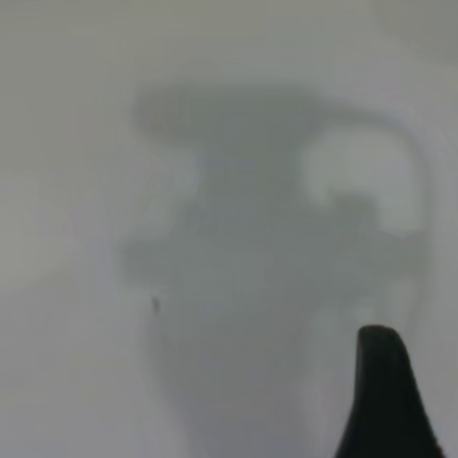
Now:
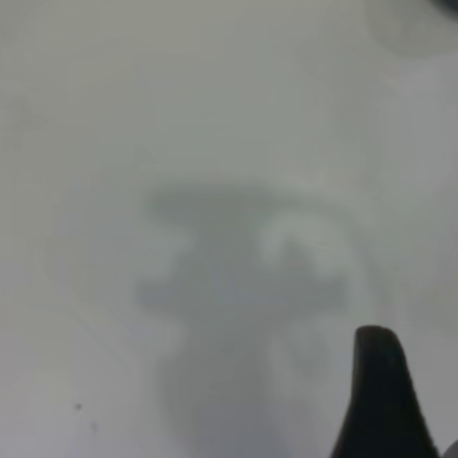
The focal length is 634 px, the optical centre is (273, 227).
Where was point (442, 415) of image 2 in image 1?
out of view
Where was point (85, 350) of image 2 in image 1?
[200, 219]
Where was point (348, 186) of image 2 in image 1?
out of view
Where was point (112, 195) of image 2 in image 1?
[323, 10]
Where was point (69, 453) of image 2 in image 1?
[125, 349]
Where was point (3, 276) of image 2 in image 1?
[124, 70]
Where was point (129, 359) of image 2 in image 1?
[254, 256]
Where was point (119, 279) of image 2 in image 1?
[285, 139]
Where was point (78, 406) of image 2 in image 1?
[161, 292]
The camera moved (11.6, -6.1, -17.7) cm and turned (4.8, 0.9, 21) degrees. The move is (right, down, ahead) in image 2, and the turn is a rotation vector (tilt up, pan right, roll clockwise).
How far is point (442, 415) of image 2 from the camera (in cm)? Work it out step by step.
Match in image 1: out of view, so can't triangulate
Estimated depth: about 53.9 cm
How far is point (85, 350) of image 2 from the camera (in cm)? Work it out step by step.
Match in image 1: (200, 219)
Lens distortion: small
With the camera's turn undone = (200, 219) rotated by (-4.8, -0.9, -21) degrees = (201, 300)
Parallax in x = 201 - 85 = 116 px
Pixels from centre = 201 - 273 = -72 px
Depth = (focal length * move right - pixels from centre * move ahead) / parallax = (634 * 11.6 - (-72) * (-17.7)) / 116 = (7354.4 - 1274.4) / 116 = 6080 / 116 = 52.4 cm
